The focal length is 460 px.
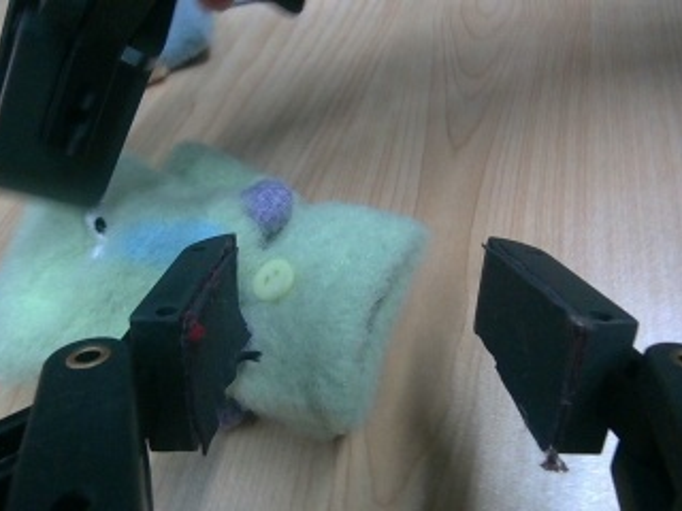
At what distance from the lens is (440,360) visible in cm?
13.4

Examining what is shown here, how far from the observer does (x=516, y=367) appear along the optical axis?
8.8 centimetres

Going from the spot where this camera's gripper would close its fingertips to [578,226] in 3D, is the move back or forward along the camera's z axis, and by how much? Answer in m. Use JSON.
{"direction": "forward", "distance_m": 0.041}

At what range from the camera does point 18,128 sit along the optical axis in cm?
9.2

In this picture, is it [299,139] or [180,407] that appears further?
[299,139]

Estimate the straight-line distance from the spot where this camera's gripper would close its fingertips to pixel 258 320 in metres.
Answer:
0.03

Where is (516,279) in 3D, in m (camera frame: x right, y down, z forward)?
(0.032, 0.004, 0.087)

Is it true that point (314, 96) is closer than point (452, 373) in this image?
No

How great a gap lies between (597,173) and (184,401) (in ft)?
0.52

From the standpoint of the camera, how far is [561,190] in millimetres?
164

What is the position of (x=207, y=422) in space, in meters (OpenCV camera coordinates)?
(-0.022, 0.028, 0.075)

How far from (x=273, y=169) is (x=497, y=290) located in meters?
0.12

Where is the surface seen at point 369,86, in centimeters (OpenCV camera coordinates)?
(1.3, -7.8, 21.5)

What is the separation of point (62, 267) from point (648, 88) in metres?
0.22

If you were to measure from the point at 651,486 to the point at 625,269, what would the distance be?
9.5cm

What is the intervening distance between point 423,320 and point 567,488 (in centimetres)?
5.5

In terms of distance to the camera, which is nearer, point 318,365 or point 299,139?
point 318,365

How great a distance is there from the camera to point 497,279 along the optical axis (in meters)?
0.09

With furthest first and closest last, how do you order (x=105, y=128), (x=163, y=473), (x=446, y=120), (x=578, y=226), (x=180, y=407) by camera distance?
(x=446, y=120) → (x=578, y=226) → (x=163, y=473) → (x=105, y=128) → (x=180, y=407)

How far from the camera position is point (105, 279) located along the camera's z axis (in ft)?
0.36

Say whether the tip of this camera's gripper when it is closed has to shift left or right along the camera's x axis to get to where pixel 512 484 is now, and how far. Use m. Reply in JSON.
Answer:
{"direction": "right", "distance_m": 0.038}

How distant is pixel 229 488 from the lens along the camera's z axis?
0.397 ft

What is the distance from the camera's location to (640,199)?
158mm

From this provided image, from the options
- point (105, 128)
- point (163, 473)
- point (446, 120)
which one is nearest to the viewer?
point (105, 128)

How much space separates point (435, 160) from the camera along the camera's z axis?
181 millimetres

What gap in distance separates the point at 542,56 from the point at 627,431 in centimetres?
18.7

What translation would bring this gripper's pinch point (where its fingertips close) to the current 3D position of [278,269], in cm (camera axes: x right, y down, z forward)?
(-2.0, -0.4, 0.6)
